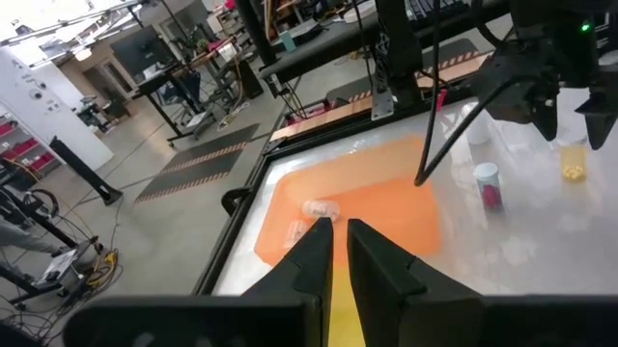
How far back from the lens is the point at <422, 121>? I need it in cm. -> 61.7 cm
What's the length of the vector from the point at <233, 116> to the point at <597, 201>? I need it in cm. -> 428.9 cm
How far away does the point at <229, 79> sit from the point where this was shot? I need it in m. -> 4.443 m
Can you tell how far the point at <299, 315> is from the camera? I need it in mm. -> 35 mm
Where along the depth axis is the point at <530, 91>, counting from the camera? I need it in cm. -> 28.1 cm
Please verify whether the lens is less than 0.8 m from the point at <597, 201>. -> yes
